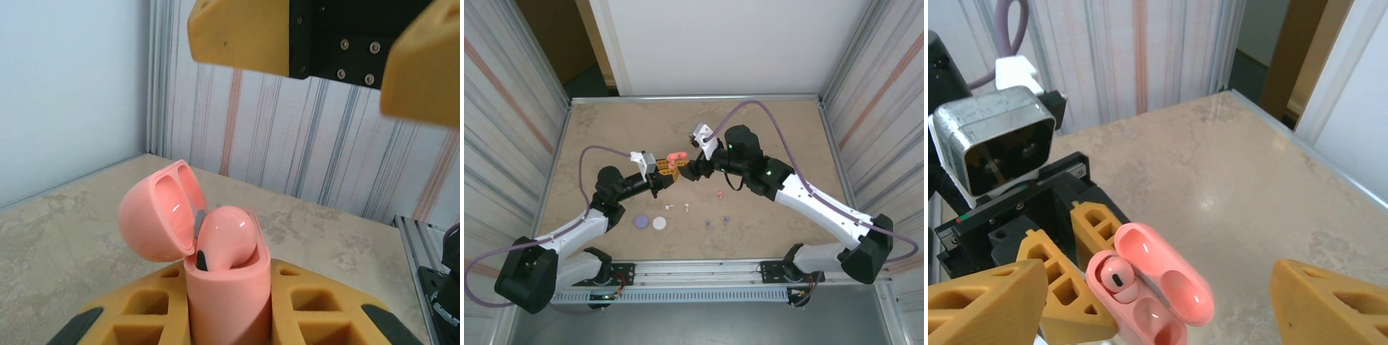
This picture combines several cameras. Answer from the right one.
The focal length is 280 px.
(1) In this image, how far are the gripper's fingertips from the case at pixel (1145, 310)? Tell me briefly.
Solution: 5.3 centimeters in a straight line.
